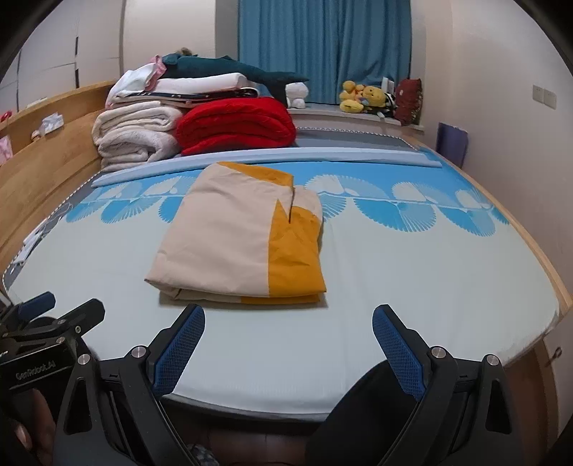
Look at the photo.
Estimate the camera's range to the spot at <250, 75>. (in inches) The spot at <250, 75> sits 34.6 inches from the camera.
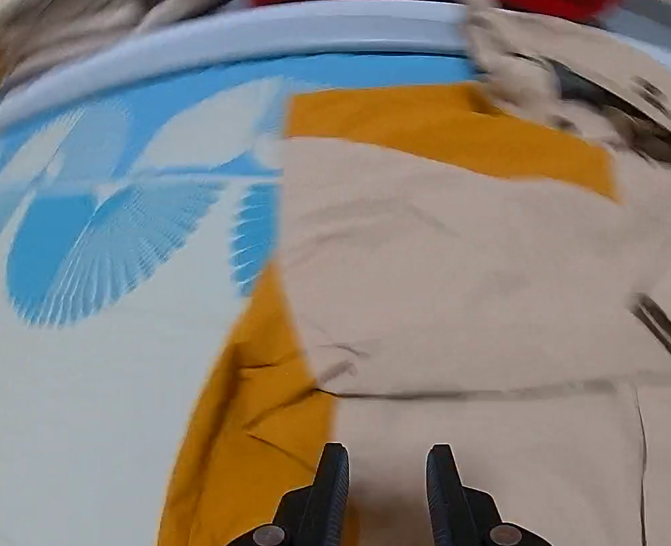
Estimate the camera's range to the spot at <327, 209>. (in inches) The spot at <327, 209> sits 10.8 inches from the camera.
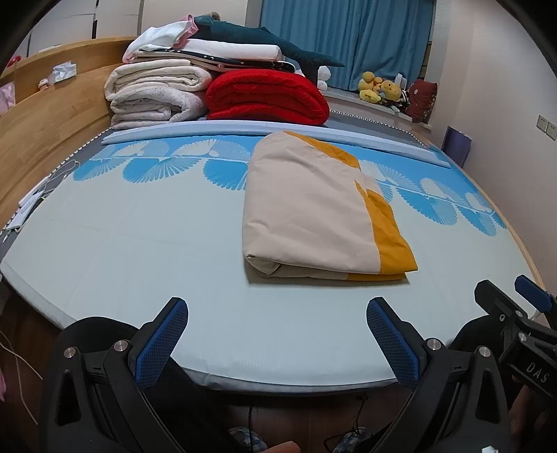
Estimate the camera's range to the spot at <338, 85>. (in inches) The spot at <338, 85> sits 63.1 inches from the camera.
